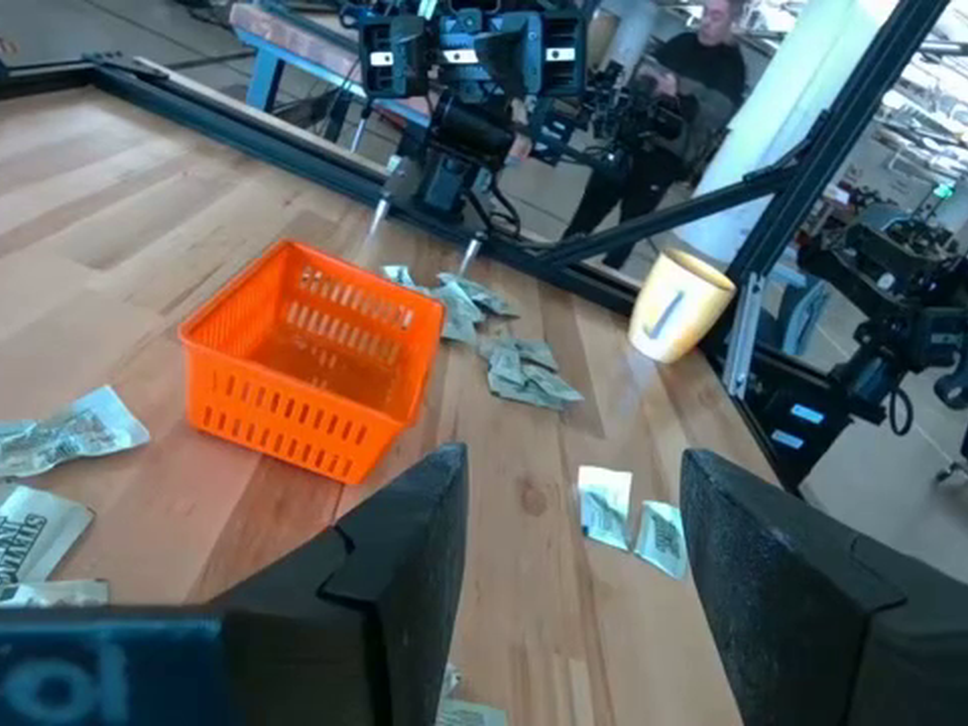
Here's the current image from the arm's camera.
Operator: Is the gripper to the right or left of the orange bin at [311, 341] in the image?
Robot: right
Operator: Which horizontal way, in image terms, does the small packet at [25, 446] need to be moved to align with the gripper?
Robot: right
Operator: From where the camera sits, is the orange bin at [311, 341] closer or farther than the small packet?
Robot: farther
